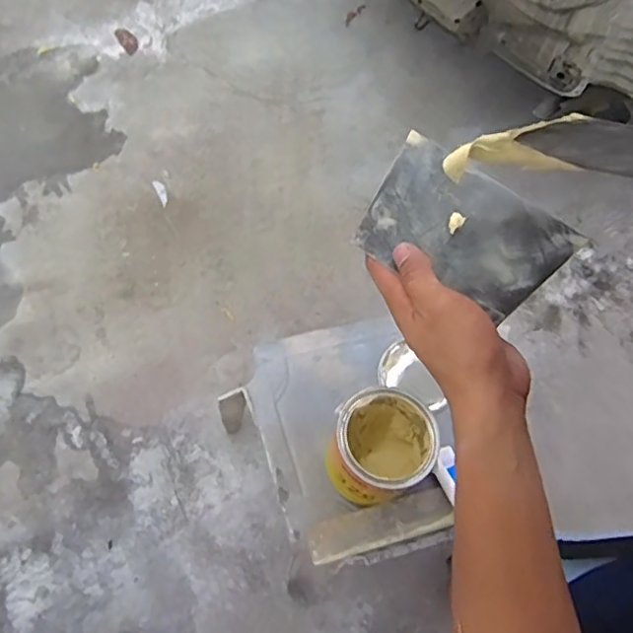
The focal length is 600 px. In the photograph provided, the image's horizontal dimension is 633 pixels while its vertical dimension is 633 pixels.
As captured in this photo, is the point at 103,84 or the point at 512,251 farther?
the point at 103,84

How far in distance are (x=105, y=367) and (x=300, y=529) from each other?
810 mm

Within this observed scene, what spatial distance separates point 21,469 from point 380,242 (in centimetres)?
136.7

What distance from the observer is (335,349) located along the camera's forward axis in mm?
1149

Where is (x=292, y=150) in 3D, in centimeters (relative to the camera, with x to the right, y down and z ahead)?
(-8.1, -55.5, 199.1)

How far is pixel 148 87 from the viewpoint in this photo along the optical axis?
2131 mm

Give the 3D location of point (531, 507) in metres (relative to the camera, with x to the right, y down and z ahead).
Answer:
(0.129, 0.114, 0.356)

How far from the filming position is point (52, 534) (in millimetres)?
1383

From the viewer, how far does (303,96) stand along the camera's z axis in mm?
2120

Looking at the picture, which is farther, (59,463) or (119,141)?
(119,141)

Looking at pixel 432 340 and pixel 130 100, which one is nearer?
pixel 432 340

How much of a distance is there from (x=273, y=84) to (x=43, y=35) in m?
0.887

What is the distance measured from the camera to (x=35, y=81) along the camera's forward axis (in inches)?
82.49

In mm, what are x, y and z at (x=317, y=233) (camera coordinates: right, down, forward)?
(5, -256, 1827)

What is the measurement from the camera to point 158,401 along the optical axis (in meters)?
1.545

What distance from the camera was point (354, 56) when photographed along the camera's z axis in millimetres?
2214

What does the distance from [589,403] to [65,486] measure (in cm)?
137.5

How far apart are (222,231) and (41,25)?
3.807ft

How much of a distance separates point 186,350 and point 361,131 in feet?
3.258

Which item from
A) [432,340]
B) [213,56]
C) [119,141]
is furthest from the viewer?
[213,56]

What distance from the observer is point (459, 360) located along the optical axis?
1.176 feet

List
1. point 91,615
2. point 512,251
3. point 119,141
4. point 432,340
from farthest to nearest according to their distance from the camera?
1. point 119,141
2. point 91,615
3. point 512,251
4. point 432,340

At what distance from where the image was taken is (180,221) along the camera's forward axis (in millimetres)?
1849
